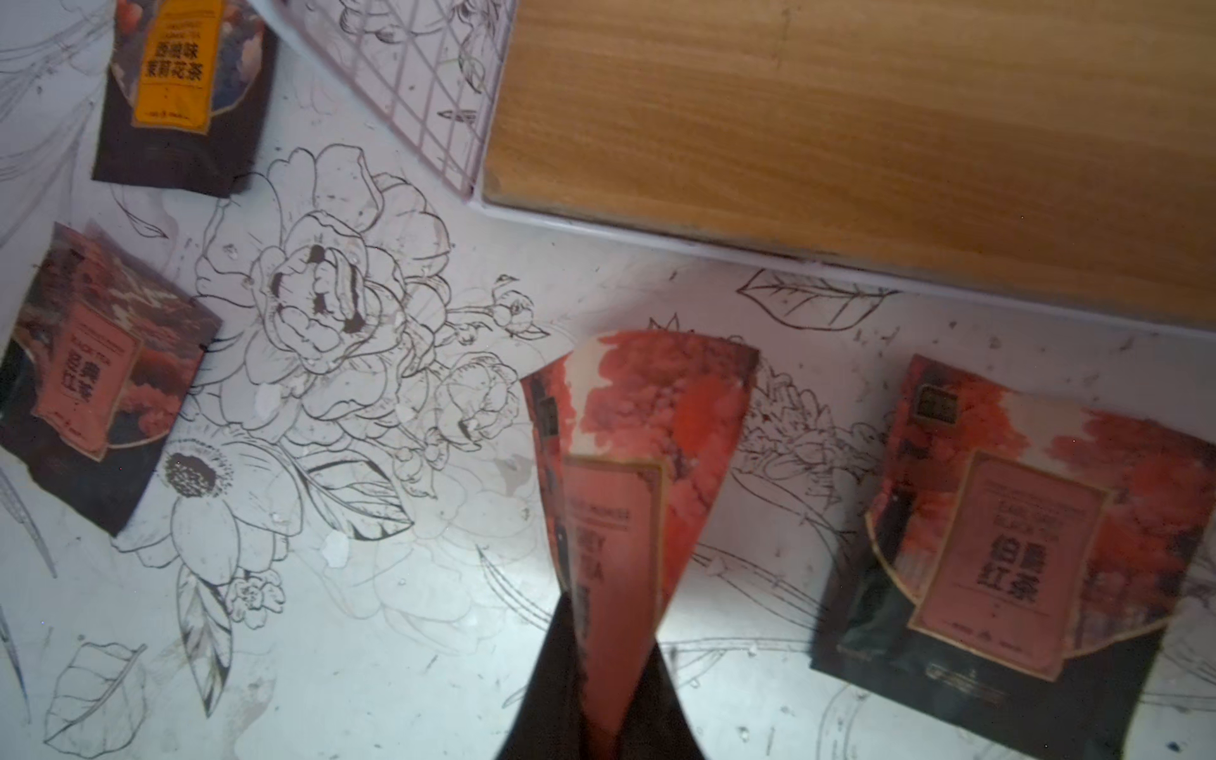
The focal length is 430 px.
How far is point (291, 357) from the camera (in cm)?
15.5
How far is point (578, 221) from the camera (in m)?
0.135
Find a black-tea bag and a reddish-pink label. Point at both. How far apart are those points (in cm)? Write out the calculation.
Black-tea bag: pixel (192, 61), depth ≈ 16.1 cm
Reddish-pink label: pixel (998, 603), depth ≈ 11.8 cm
Difference across the image ≈ 31.3 cm
Depth difference = 16.1 − 11.8 = 4.3 cm
Straight-line distance = √(difference across the image² + depth difference²) = √(31.3² + 4.3²) = 31.6 cm
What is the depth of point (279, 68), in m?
0.160
